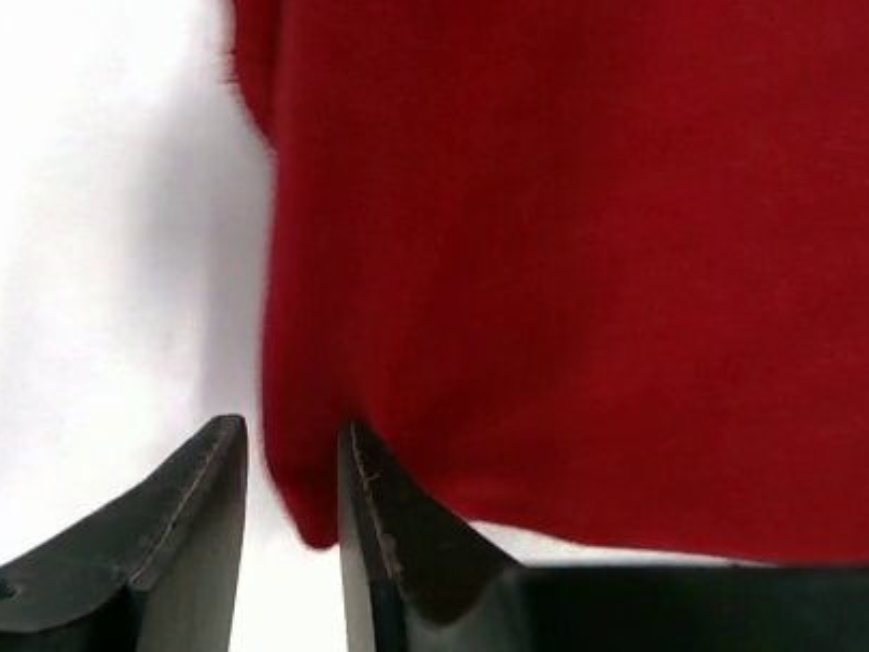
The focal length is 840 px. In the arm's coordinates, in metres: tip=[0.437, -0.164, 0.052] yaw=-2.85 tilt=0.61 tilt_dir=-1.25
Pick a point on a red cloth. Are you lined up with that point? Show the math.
Red cloth: pixel (635, 102)
Where the gripper would land if it went straight down: (292, 421)
Gap right in the image ~ 0.058 m
Gap up in the image ~ 0.057 m
Image right, in the arm's axes = (cos(yaw), sin(yaw)) = (cos(-2.85), sin(-2.85)) = (-0.958, -0.287)
Image up, in the arm's axes = (-sin(yaw), cos(yaw)) = (0.287, -0.958)
Move = gap right * image right + gap up * image up = 0.058 * (-0.958, -0.287) + 0.057 * (0.287, -0.958) = (-0.039, -0.071) m
Goal = tip + move = (0.437, -0.164) + (-0.039, -0.071) = (0.398, -0.235) m
Distance to move = sqrt((-0.039)**2 + (-0.071)**2) = 0.081 m
Lined up (within 0.02 m)? 0.081 >= 0.02, so no
